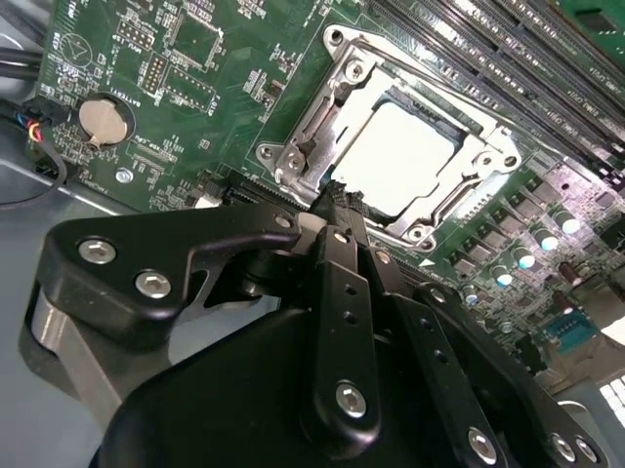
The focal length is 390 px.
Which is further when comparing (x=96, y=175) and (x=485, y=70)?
(x=96, y=175)

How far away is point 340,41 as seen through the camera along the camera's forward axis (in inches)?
5.80

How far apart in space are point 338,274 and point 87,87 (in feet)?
0.454

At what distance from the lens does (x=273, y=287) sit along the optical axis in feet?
0.365

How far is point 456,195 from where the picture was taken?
0.178m

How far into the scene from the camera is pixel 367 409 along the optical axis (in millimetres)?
62

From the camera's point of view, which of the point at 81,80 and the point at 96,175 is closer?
the point at 81,80

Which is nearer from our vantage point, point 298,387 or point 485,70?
point 298,387

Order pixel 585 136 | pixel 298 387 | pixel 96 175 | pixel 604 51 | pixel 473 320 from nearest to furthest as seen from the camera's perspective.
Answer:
pixel 298 387, pixel 473 320, pixel 604 51, pixel 585 136, pixel 96 175

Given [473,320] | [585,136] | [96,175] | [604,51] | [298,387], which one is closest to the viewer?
[298,387]

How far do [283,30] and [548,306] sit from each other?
0.206 m

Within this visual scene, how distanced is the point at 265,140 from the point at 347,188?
0.138ft

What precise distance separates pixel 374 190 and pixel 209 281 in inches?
4.00

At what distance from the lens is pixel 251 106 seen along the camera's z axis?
6.41 inches

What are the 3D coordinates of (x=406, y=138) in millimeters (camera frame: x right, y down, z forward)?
(40, -38, 159)

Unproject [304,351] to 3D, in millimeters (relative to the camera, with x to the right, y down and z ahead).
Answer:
(-1, 23, 76)

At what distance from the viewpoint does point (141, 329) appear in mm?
66

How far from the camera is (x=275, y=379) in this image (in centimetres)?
6.8

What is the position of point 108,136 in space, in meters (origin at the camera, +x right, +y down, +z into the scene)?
(-0.087, -0.041, 0.167)

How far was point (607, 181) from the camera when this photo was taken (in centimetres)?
16.2

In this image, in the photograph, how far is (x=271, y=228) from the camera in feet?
0.347

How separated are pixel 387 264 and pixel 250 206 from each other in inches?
1.84

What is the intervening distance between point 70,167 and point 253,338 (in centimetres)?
15.4
